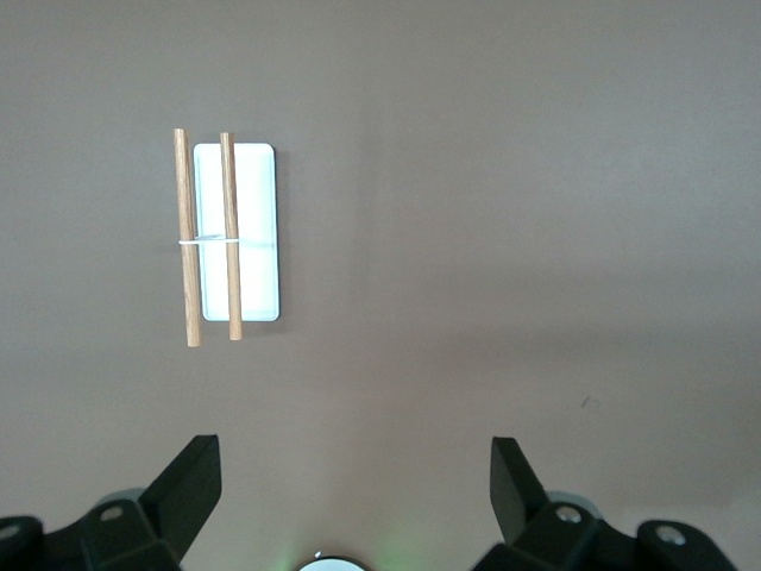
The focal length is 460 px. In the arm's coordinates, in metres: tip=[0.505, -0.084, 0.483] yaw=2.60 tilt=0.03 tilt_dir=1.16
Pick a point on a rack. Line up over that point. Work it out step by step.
Rack: pixel (236, 249)
Spot straight below the gripper: (375, 294)
Offset right in the image ≈ -0.163 m
Offset up in the image ≈ 0.069 m
Image right, in the arm's axes = (cos(yaw), sin(yaw)) = (cos(2.60), sin(2.60)) = (-0.857, 0.516)
Image up, in the arm's axes = (-sin(yaw), cos(yaw)) = (-0.516, -0.857)
Move = offset right × image right + offset up × image up = -0.163 × (-0.857, 0.516) + 0.069 × (-0.516, -0.857) = (0.104, -0.143) m
Target = tip + move = (0.505, -0.084) + (0.104, -0.143) = (0.609, -0.227) m
Distance to move = √(0.104² + (-0.143)²) = 0.177 m
Lined up to begin with (within 0.02 m)? 0.177 ≥ 0.02, so no
